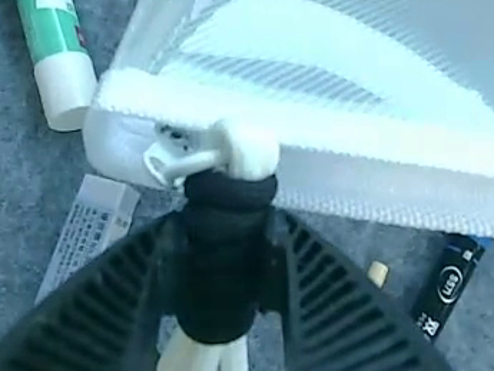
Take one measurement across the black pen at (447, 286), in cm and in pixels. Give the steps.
Real size ~ 1.1 cm
Opposite edges: (428, 277), (461, 293)
Apparent size = sqrt((461 - 428)**2 + (293 - 277)**2) = 37 px
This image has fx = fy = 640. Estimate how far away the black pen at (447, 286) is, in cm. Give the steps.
Distance = focal length * real size / apparent size = 640 * 1.1 / 37 = 19.0 cm
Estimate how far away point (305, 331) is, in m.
0.092
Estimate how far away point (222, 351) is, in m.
0.127
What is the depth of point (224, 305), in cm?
12.1
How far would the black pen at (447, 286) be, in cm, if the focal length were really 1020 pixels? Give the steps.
Distance = focal length * real size / apparent size = 1020 * 1.1 / 37 = 30.3 cm
